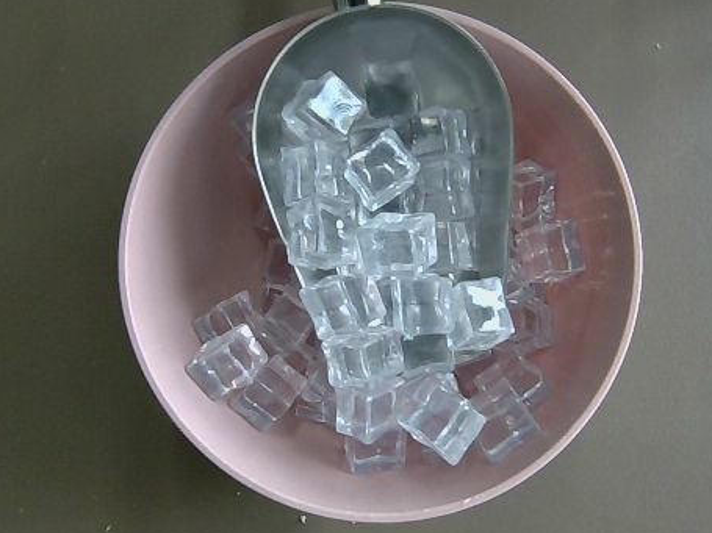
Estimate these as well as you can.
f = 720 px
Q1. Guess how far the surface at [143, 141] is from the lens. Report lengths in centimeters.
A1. about 38.1 centimeters

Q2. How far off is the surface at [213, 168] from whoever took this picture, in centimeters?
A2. about 32.0 centimeters

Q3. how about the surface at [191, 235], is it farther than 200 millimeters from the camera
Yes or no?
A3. yes

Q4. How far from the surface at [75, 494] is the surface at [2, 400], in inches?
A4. about 2.4 inches

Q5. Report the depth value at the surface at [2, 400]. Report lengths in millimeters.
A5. about 370 millimeters

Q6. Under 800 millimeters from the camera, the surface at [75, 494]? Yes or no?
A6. yes

